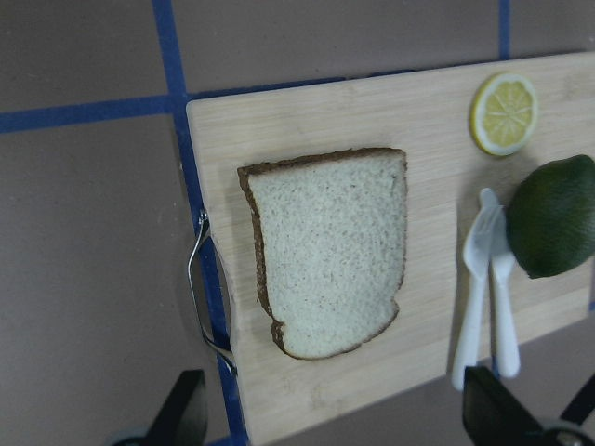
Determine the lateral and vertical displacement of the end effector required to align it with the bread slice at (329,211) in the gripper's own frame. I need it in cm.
0.6 cm to the right; 5.3 cm up

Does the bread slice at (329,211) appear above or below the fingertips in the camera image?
above

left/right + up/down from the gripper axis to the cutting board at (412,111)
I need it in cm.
6.2 cm to the right; 11.6 cm up

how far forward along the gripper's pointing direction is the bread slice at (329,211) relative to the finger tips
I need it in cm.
about 11.1 cm

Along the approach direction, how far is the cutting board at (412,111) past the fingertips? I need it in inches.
about 5.5 in

